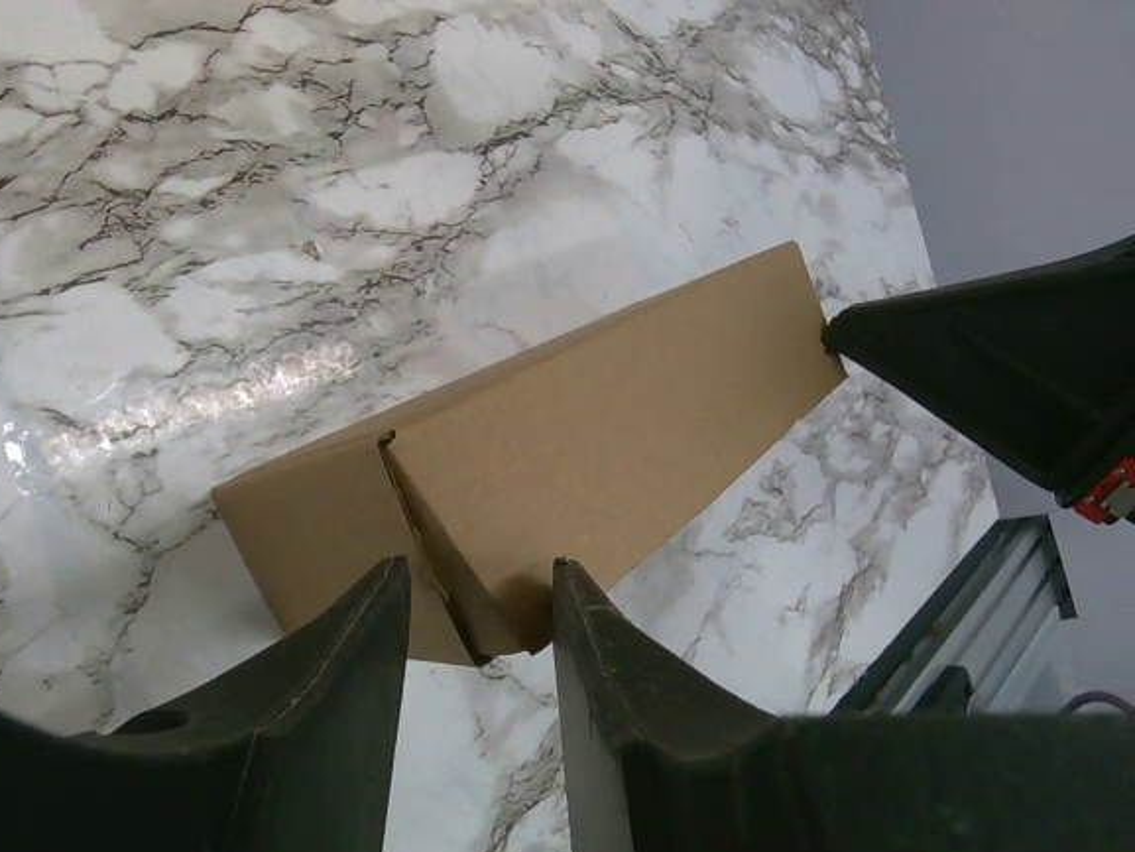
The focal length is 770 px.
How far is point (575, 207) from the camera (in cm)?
32.4
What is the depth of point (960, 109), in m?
0.548
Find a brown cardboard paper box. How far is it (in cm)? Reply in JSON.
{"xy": [581, 447], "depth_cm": 17.0}
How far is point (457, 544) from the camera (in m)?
0.145
